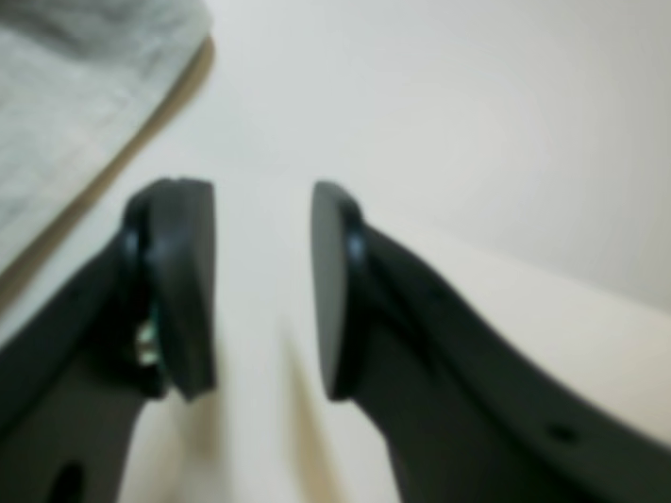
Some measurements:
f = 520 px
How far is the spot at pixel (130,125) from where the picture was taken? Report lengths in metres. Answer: 0.153 m
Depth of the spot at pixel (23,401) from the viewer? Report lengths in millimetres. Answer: 56 mm
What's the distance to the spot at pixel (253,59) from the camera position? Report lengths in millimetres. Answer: 165 mm
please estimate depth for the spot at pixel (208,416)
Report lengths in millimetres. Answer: 174 mm
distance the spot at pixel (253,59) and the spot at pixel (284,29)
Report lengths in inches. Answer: 0.6 in
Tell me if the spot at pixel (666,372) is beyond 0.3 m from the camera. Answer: no
